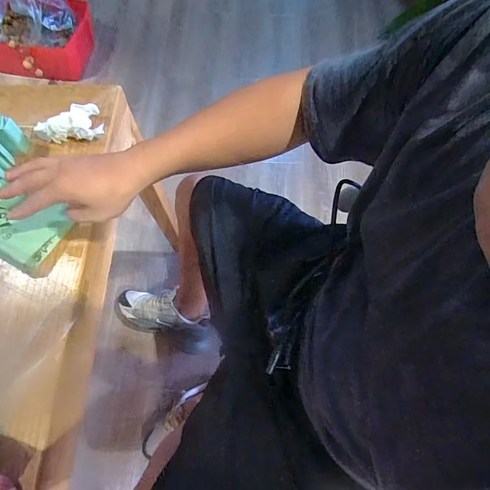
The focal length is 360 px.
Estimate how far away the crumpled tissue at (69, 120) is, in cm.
54.7
